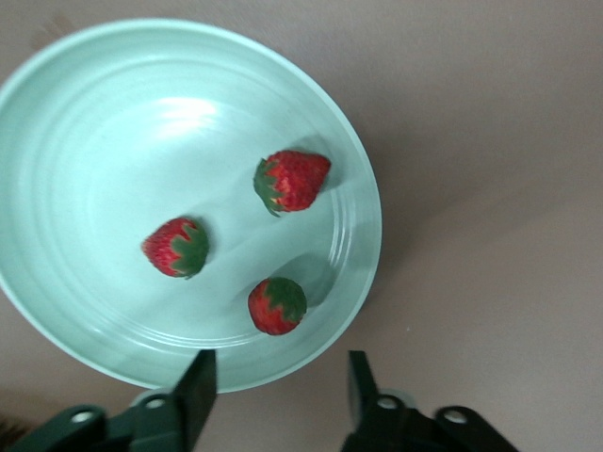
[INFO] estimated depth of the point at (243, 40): 15 cm.
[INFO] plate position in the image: (86, 114)
